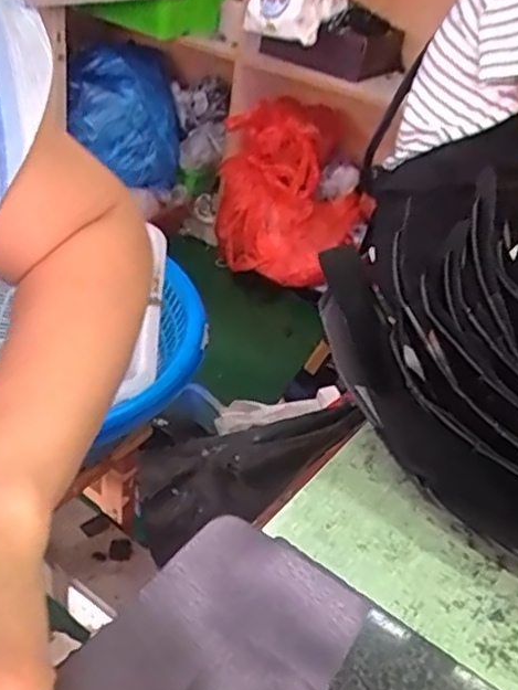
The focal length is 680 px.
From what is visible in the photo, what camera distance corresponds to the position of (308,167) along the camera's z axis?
2.010m

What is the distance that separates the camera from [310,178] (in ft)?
6.633

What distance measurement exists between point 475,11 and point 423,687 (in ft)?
2.826

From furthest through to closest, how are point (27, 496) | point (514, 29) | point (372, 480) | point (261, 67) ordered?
point (261, 67), point (514, 29), point (372, 480), point (27, 496)

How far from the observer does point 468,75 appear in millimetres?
937

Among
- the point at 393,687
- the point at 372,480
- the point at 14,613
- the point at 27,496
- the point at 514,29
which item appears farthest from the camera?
the point at 514,29

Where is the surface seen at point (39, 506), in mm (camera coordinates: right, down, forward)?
(-83, 61, 247)

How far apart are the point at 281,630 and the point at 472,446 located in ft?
0.789

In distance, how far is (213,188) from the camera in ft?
6.964

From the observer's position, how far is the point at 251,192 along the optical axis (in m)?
2.056

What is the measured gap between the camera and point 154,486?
0.608 meters

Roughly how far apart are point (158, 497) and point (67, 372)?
0.347m

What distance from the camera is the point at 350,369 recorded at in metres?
0.464

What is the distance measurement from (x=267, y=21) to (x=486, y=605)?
1.621 m

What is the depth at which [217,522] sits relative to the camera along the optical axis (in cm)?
23.1

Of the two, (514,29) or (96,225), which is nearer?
(96,225)

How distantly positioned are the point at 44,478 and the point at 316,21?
1.659 metres

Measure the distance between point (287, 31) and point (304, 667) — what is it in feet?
5.519

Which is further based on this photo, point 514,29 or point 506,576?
point 514,29

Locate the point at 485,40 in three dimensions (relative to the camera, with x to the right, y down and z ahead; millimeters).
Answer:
(281, -381, 902)

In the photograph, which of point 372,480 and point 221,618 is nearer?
point 221,618

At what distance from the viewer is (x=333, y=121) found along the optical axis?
6.481 ft

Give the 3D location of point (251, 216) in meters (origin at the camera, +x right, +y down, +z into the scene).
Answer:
(-0.027, -0.380, 2.056)
